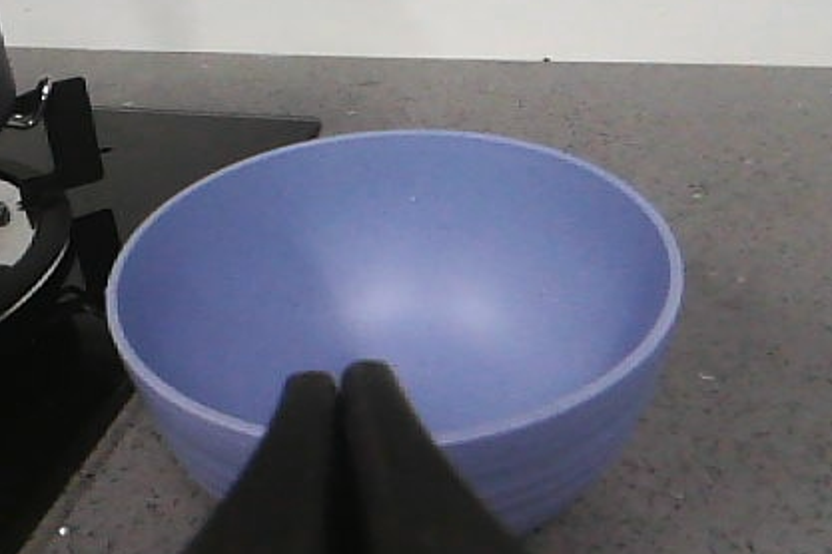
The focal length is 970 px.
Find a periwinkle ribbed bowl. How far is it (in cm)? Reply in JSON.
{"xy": [491, 266], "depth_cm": 32.1}
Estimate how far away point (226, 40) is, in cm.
61.9
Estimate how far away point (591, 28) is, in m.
0.557
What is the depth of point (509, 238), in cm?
31.6
